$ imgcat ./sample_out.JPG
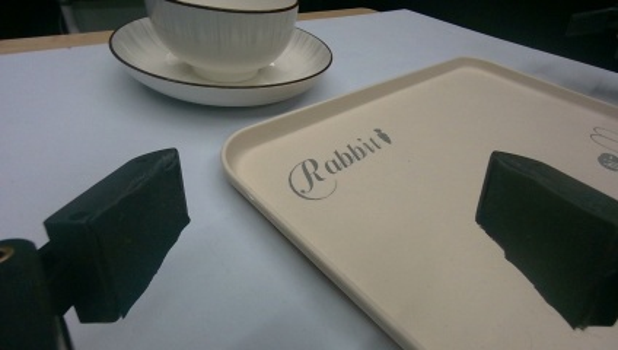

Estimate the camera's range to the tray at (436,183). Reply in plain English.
In camera coordinates, the tray at (436,183) has a depth of 19.9cm.
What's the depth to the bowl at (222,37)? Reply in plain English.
The bowl at (222,37) lies at roughly 20.9cm from the camera.
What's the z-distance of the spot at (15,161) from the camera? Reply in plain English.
Seen from the camera, the spot at (15,161) lies at a depth of 16.3cm.
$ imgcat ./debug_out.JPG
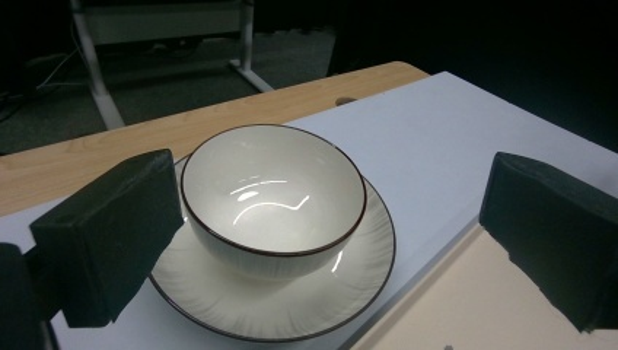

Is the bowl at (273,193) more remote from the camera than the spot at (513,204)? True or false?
true
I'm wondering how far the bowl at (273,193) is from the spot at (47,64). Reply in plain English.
Going straight from the spot at (47,64) to the bowl at (273,193) covers 183.3cm.
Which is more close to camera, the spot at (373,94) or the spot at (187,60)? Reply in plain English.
Of the spot at (373,94) and the spot at (187,60), the shallower in depth is the spot at (373,94).
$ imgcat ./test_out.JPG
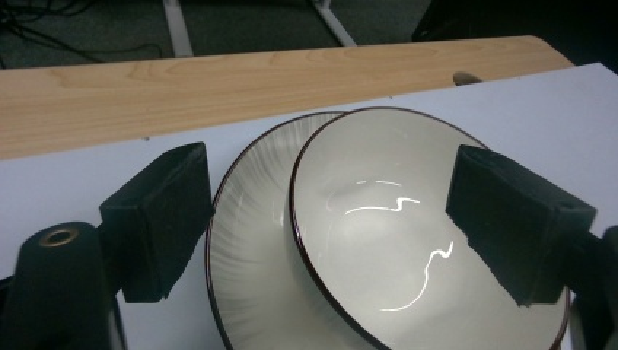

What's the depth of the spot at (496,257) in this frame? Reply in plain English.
Looking through the camera, the spot at (496,257) is about 8.5cm away.
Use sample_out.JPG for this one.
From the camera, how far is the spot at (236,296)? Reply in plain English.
The distance from the camera to the spot at (236,296) is 12.4cm.
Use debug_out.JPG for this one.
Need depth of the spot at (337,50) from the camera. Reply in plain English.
The depth at the spot at (337,50) is 136.2cm.
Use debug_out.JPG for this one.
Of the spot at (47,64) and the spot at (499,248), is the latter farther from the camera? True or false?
false
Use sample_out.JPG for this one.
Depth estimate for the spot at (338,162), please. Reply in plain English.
The distance from the camera to the spot at (338,162) is 20.2cm.
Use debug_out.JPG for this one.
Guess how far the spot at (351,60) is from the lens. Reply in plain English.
Seen from the camera, the spot at (351,60) lies at a depth of 134.4cm.
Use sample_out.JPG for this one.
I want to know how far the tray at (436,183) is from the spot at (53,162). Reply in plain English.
From the tray at (436,183) to the spot at (53,162) it is 22.0cm.
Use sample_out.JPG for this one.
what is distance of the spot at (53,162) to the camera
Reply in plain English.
The z-distance from the camera to the spot at (53,162) is 16.7cm.
